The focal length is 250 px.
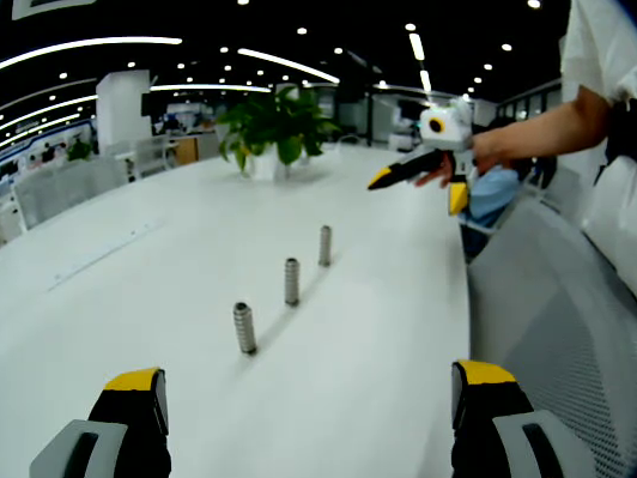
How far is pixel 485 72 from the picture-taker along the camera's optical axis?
11.911 ft

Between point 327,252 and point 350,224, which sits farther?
point 350,224

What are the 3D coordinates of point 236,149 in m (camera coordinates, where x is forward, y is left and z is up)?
(0.745, 0.257, 0.289)

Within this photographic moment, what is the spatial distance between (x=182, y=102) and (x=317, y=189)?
19.911 feet

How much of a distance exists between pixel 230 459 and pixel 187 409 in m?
0.058

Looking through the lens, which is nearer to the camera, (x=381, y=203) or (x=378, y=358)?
(x=378, y=358)

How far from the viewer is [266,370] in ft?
0.656

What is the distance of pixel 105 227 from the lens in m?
0.456

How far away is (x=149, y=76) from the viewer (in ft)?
12.551

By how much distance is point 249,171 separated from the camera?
0.786 meters

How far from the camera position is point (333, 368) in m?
0.207

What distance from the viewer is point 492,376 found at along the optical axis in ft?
0.240

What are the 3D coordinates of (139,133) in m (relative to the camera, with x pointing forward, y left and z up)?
(4.154, 3.818, 2.358)

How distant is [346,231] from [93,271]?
46.3 centimetres

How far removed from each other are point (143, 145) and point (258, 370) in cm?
320.5

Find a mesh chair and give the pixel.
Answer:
(558, 320)

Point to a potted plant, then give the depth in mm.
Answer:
[277, 127], 666 mm

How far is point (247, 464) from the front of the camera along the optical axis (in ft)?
0.394

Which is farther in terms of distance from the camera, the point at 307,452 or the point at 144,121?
the point at 144,121
